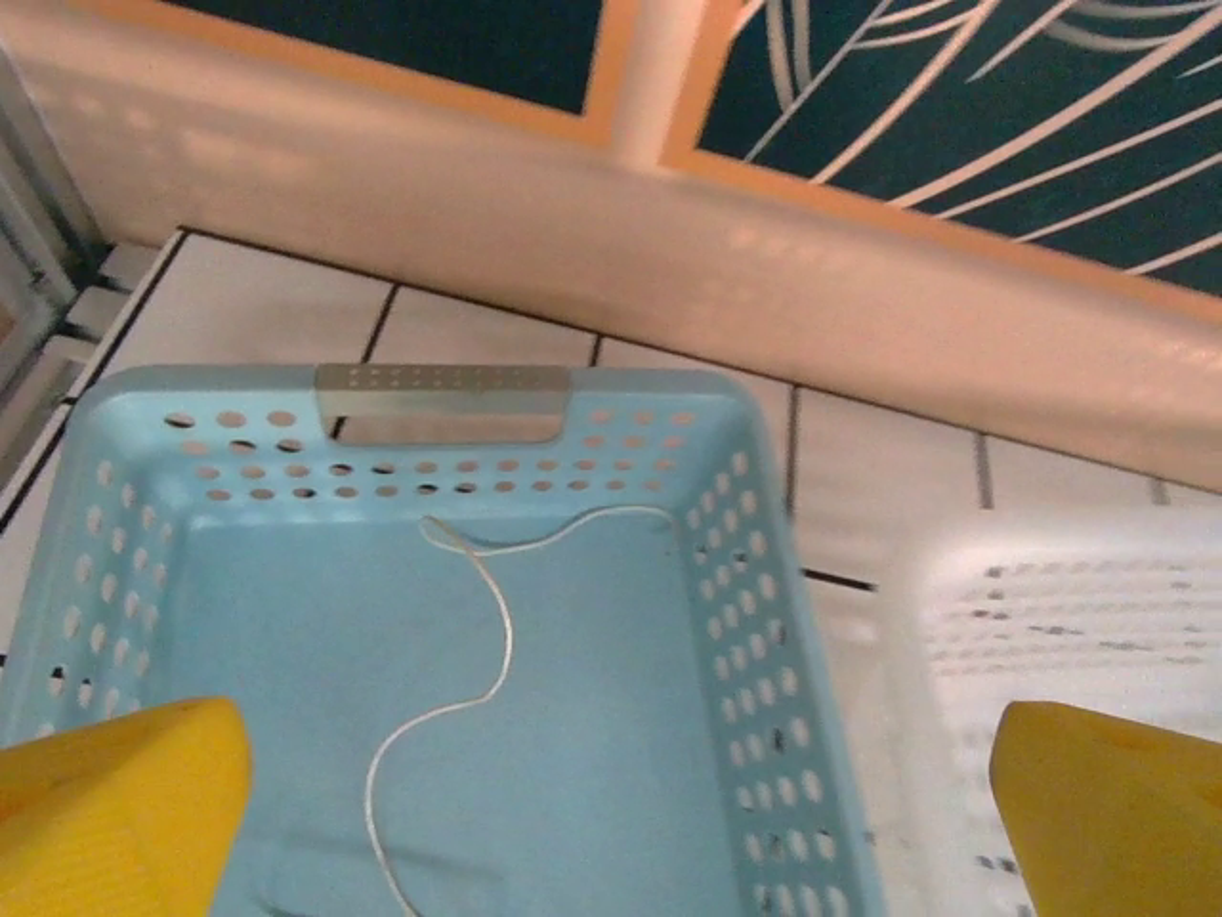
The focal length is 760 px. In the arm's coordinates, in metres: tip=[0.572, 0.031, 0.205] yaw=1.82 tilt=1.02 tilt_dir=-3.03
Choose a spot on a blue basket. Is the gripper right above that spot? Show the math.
Blue basket: pixel (774, 650)
Spot straight below the gripper: (494, 848)
Offset right in the image ~ 0.079 m
Offset up in the image ~ 0.054 m
Image right, in the arm's axes = (cos(yaw), sin(yaw)) = (cos(1.82), sin(1.82)) = (-0.247, 0.969)
Image up, in the arm's axes = (-sin(yaw), cos(yaw)) = (-0.969, -0.247)
Move = offset right * image right + offset up * image up = 0.079 * (-0.247, 0.969) + 0.054 * (-0.969, -0.247) = (-0.072, 0.063) m
New position = tip + move = (0.572, 0.031) + (-0.072, 0.063) = (0.500, 0.094) m
Length of the move = sqrt((-0.072)**2 + 0.063**2) = 0.096 m
Lined up (within 0.02 m)? 0.096 >= 0.02, so no
